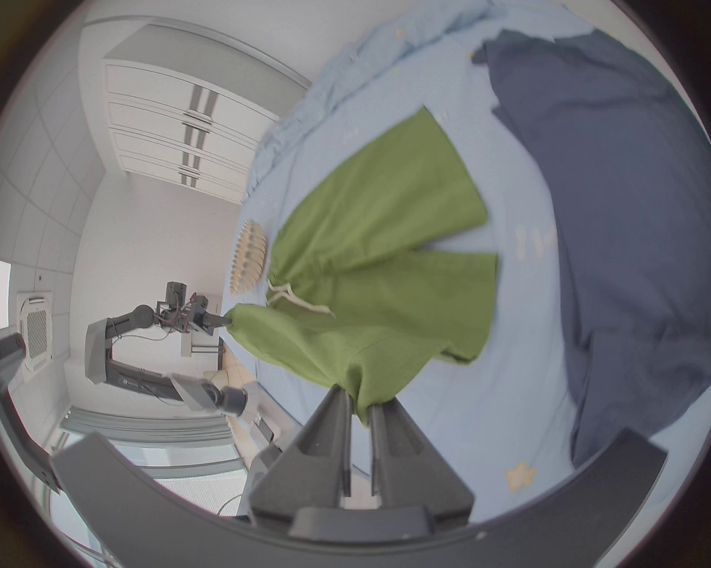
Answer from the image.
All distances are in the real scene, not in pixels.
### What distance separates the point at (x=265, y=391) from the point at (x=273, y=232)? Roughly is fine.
approximately 0.51 metres

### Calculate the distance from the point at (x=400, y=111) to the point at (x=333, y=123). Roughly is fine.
approximately 0.28 metres

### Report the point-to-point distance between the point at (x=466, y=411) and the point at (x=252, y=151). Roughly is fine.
approximately 1.98 metres

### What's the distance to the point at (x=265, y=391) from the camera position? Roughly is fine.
approximately 0.48 metres

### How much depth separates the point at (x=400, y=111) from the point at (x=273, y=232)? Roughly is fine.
approximately 0.32 metres

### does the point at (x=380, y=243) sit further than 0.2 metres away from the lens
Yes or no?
yes

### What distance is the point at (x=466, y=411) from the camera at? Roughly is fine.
approximately 0.16 metres

